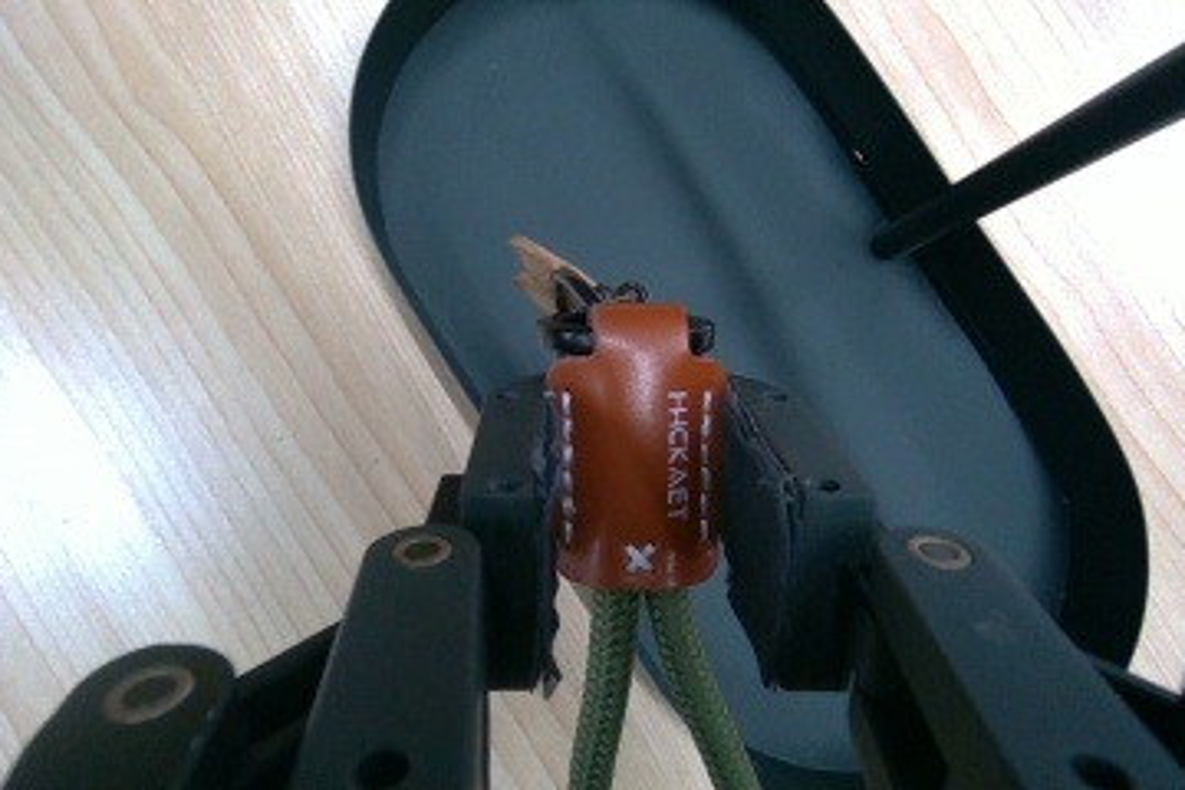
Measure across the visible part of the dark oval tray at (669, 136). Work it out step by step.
Actual size ≈ 23.3 cm
Opposite edges: (360, 82), (1078, 379)
Size in the image = √((1078 − 360)² + (379 − 82)²) = 777 px
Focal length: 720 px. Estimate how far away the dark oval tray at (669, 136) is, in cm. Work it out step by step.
Depth = focal length × actual size ÷ size in the image = 720 × 23.3 ÷ 777 = 21.6 cm
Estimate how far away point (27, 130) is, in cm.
23.1
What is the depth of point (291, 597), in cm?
22.5
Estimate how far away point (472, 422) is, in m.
0.230
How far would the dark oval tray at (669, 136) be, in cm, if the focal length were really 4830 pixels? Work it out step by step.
Depth = focal length × actual size ÷ size in the image = 4830 × 23.3 ÷ 777 = 144.8 cm
